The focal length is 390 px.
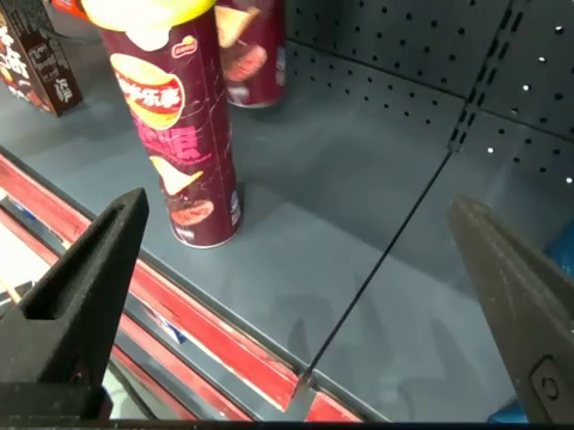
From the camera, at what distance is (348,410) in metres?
0.28

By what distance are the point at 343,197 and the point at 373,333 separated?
142 mm

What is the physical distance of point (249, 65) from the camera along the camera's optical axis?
383 millimetres

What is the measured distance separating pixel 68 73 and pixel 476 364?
0.53 meters

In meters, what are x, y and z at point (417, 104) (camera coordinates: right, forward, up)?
(0.143, 0.432, 0.121)

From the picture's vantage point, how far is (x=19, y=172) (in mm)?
423

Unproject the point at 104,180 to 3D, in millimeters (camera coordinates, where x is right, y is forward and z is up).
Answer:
(-198, 419, 37)

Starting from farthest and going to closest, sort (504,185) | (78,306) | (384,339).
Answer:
(504,185) → (384,339) → (78,306)

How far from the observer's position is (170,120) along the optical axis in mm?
251

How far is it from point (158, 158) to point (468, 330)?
27.4 cm

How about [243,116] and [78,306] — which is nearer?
[78,306]

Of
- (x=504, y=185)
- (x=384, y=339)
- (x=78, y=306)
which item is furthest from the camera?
(x=504, y=185)

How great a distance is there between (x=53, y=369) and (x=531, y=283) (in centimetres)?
10.0

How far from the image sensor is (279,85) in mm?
419

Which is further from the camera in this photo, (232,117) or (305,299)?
(232,117)

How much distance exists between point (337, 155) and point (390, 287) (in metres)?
0.17

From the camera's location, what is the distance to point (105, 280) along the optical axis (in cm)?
9.2

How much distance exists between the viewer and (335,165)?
429 mm

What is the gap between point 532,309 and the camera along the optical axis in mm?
87

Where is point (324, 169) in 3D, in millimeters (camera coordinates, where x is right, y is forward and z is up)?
(41, 424, 49)

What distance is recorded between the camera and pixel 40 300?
3.12 inches

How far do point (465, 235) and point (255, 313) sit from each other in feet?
0.76
